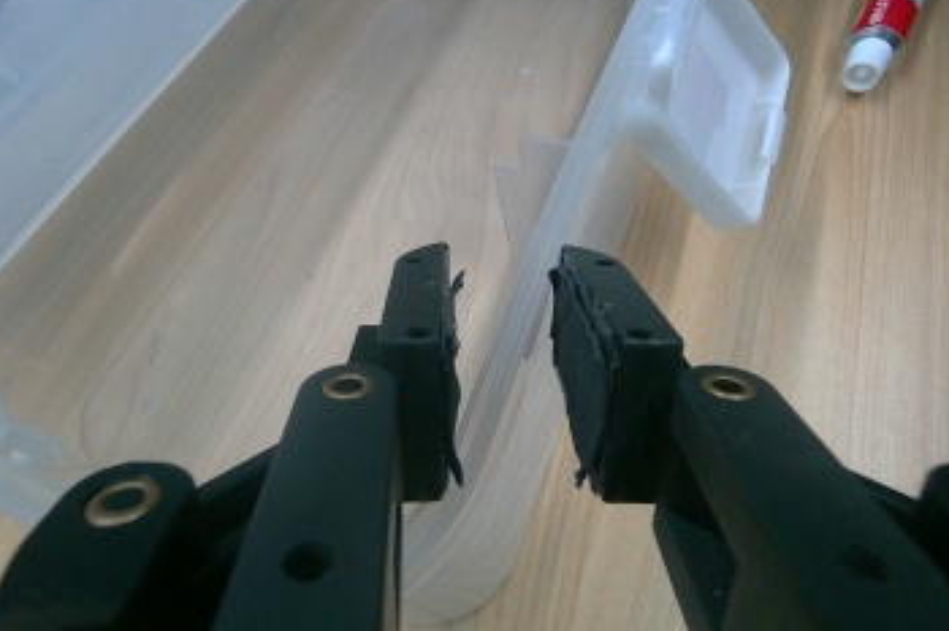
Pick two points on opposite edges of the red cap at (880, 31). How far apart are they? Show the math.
True size ~ 1.9 cm
Opposite edges: (858, 21), (905, 43)
Size in the image = sqrt((905 - 858)**2 + (43 - 21)**2) = 52 px
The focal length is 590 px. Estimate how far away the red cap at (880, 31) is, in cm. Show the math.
Depth = focal length * true size / size in the image = 590 * 1.9 / 52 = 21.6 cm
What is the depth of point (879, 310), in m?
0.191
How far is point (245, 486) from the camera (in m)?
0.070
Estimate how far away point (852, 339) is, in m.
0.187
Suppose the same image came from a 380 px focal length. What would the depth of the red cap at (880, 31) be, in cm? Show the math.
Depth = focal length * true size / size in the image = 380 * 1.9 / 52 = 13.9 cm
